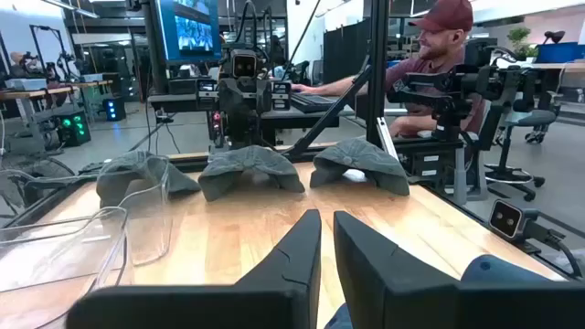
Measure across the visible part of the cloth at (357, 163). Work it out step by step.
Actual span ≈ 16.5 cm
Edges: (314, 160), (402, 168)
Apparent span = √((402 − 314)² + (168 − 160)²) = 88 px
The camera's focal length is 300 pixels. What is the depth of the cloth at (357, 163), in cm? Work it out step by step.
Distance = focal length × actual span / apparent span = 300 × 16.5 / 88 = 56.2 cm
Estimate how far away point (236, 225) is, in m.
0.481
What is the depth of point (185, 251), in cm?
41.5
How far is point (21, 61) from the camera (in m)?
4.303
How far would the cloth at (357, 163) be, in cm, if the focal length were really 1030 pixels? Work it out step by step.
Distance = focal length × actual span / apparent span = 1030 × 16.5 / 88 = 193.1 cm
